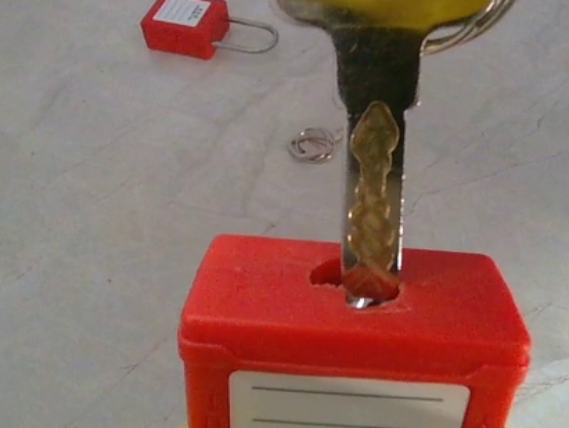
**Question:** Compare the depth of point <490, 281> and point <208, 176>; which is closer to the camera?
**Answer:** point <490, 281>

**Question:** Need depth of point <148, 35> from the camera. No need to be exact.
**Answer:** 37 centimetres

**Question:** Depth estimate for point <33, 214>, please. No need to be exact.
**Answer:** 30 centimetres

